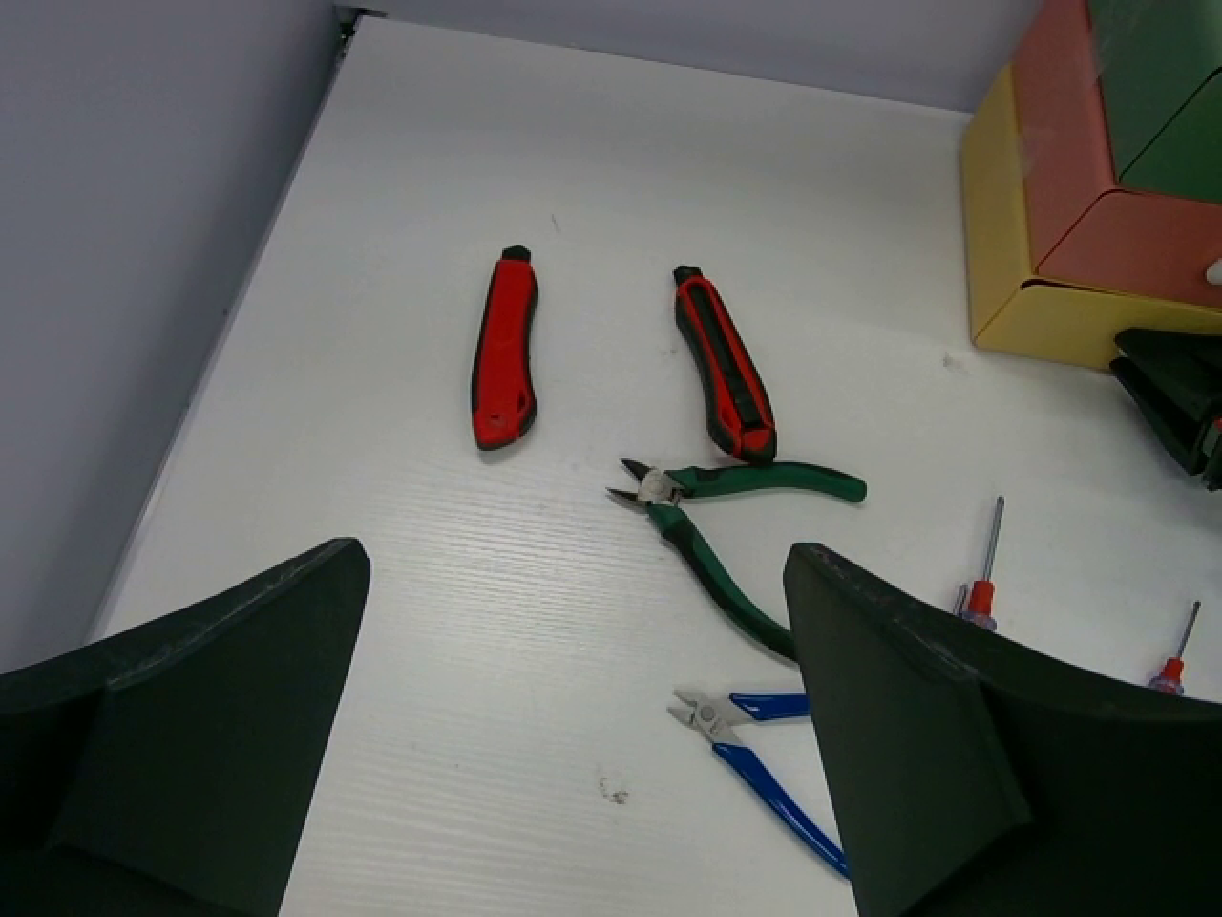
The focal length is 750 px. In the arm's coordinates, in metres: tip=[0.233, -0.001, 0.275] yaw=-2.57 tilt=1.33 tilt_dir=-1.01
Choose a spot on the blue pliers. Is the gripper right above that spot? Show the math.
Blue pliers: at (707, 715)
Going straight down, the gripper lands at: (556, 726)
Error right in the picture ≈ 0.080 m
Error up in the picture ≈ 0.006 m
Picture right, in the arm's axes = (cos(yaw), sin(yaw)) = (cos(-2.57), sin(-2.57)) = (-0.841, -0.541)
Picture up, in the arm's axes = (-sin(yaw), cos(yaw)) = (0.541, -0.841)
Move = error right × picture right + error up × picture up = 0.080 × (-0.841, -0.541) + 0.006 × (0.541, -0.841) = (-0.064, -0.048) m
New position = tip + move = (0.233, -0.001) + (-0.064, -0.048) = (0.169, -0.049) m
Distance to move = √((-0.064)² + (-0.048)²) = 0.080 m
Lined up (within 0.02 m)? 0.080 ≥ 0.02, so no
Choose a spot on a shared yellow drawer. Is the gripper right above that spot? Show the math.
Shared yellow drawer: at (1028, 314)
Going straight down, the gripper lands at: (556, 726)
Error right in the picture ≈ 0.289 m
Error up in the picture ≈ 0.247 m
Picture right, in the arm's axes = (cos(yaw), sin(yaw)) = (cos(-2.57), sin(-2.57)) = (-0.841, -0.541)
Picture up, in the arm's axes = (-sin(yaw), cos(yaw)) = (0.541, -0.841)
Move = error right × picture right + error up × picture up = 0.289 × (-0.841, -0.541) + 0.247 × (0.541, -0.841) = (-0.109, -0.364) m
New position = tip + move = (0.233, -0.001) + (-0.109, -0.364) = (0.124, -0.365) m
Distance to move = √((-0.109)² + (-0.364)²) = 0.380 m
Lined up (within 0.02 m)? 0.380 ≥ 0.02, so no
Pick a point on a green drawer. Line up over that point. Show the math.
Green drawer: at (1156, 46)
Going straight down, the gripper lands at: (556, 726)
Error right in the picture ≈ 0.288 m
Error up in the picture ≈ 0.308 m
Picture right, in the arm's axes = (cos(yaw), sin(yaw)) = (cos(-2.57), sin(-2.57)) = (-0.841, -0.541)
Picture up, in the arm's axes = (-sin(yaw), cos(yaw)) = (0.541, -0.841)
Move = error right × picture right + error up × picture up = 0.288 × (-0.841, -0.541) + 0.308 × (0.541, -0.841) = (-0.076, -0.415) m
New position = tip + move = (0.233, -0.001) + (-0.076, -0.415) = (0.157, -0.416) m
Distance to move = √((-0.076)² + (-0.415)²) = 0.422 m
Lined up before moving (within 0.02 m)? 0.422 ≥ 0.02, so no
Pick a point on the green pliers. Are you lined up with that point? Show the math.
Green pliers: at (659, 491)
Going straight down, the gripper lands at: (556, 726)
Error right in the picture ≈ 0.056 m
Error up in the picture ≈ 0.131 m
Picture right, in the arm's axes = (cos(yaw), sin(yaw)) = (cos(-2.57), sin(-2.57)) = (-0.841, -0.541)
Picture up, in the arm's axes = (-sin(yaw), cos(yaw)) = (0.541, -0.841)
Move = error right × picture right + error up × picture up = 0.056 × (-0.841, -0.541) + 0.131 × (0.541, -0.841) = (0.024, -0.140) m
New position = tip + move = (0.233, -0.001) + (0.024, -0.140) = (0.257, -0.141) m
Distance to move = √(0.024² + (-0.140)²) = 0.142 m
Lined up (within 0.02 m)? 0.142 ≥ 0.02, so no
